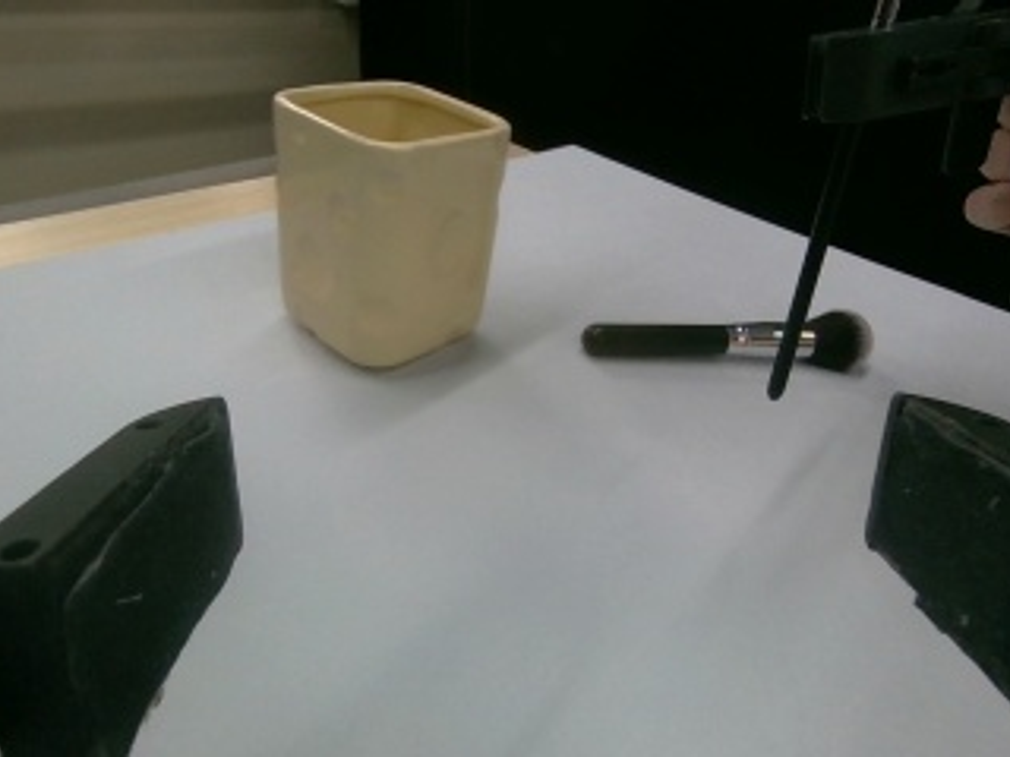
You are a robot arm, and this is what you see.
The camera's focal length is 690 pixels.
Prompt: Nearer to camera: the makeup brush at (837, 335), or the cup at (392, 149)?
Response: The cup

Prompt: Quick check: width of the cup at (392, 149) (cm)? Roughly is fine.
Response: 10 centimeters

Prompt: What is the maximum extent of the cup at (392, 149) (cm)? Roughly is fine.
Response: 14 centimeters

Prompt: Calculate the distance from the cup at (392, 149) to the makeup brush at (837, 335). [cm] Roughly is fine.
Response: 26 centimeters

